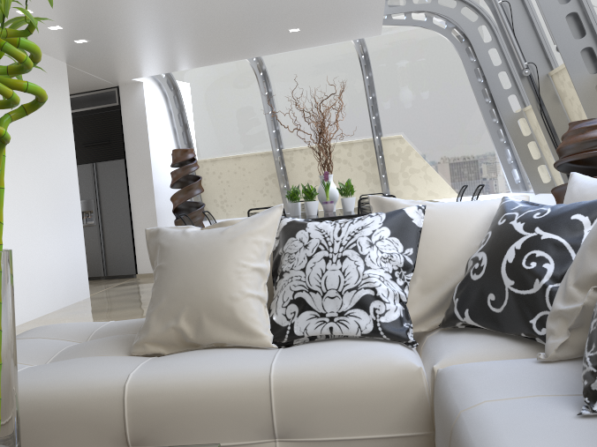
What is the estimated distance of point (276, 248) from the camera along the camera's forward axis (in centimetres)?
299

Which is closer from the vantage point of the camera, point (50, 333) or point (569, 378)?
point (569, 378)

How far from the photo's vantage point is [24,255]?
7.77 meters

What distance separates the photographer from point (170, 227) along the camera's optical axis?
3099 millimetres

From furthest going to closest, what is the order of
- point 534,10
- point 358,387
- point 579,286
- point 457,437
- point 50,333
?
1. point 534,10
2. point 50,333
3. point 358,387
4. point 579,286
5. point 457,437

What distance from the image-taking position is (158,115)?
11.8m

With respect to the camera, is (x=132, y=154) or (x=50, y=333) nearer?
(x=50, y=333)

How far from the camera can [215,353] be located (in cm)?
264

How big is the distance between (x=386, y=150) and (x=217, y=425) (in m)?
9.49

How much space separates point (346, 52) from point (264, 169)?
225 cm

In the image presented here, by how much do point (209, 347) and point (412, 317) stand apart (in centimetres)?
73

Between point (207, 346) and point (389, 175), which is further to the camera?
point (389, 175)

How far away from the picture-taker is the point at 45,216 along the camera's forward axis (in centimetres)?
838

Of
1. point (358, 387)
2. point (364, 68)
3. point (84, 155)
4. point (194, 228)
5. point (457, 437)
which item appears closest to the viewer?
point (457, 437)

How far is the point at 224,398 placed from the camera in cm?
237

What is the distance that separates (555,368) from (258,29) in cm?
730

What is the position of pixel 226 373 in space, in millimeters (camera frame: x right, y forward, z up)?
(-223, 2421, -463)

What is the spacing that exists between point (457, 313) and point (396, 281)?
9.2 inches

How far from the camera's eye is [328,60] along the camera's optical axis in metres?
11.4

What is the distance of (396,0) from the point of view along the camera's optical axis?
9619mm

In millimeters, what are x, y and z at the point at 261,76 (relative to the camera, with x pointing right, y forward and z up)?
(-548, 11617, 2199)

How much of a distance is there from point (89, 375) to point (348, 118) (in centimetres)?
947

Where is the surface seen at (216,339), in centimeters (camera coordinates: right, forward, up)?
(-28, 270, -40)
